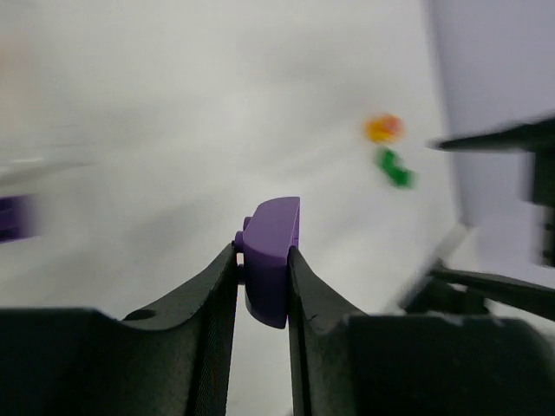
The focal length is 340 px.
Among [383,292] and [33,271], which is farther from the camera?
[383,292]

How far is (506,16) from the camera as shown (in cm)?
69.5

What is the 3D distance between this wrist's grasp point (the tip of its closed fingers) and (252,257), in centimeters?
1.6

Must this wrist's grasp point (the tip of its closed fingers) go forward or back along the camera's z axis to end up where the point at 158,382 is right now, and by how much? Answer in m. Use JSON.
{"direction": "back", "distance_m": 0.092}

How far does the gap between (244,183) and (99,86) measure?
0.557ft

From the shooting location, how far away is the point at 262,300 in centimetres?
13.6

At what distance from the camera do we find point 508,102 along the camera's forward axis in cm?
74.0

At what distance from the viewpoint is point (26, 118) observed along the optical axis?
26.5 cm

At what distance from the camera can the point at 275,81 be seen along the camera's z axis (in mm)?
409

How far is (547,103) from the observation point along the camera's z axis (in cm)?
69.0

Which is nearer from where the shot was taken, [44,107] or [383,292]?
[44,107]

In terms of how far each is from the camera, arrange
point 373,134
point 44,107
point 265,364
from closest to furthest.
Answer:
point 44,107 < point 265,364 < point 373,134

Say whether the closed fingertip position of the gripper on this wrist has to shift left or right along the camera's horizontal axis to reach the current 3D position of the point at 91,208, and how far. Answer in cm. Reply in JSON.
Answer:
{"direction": "left", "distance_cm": 15.5}

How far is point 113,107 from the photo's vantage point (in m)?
0.302

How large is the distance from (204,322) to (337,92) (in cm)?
44.9

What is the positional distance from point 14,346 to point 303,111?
433mm

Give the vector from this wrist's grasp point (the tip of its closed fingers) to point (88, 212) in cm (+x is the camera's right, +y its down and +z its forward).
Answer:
(-15.7, -1.5, 14.4)

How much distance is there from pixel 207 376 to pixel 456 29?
0.798 metres

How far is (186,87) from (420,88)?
437mm

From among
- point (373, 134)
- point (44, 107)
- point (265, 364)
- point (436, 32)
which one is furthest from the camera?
point (436, 32)

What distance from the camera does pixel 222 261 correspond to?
0.398 ft

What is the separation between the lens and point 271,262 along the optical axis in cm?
13.0

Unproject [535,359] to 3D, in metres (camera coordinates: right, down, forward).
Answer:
(0.024, 0.014, 0.031)

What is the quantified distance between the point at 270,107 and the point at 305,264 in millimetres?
322

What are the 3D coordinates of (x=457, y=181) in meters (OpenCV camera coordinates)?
(0.368, -0.058, 0.685)

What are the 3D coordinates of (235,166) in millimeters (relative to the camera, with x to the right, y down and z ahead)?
(-46, -48, 380)
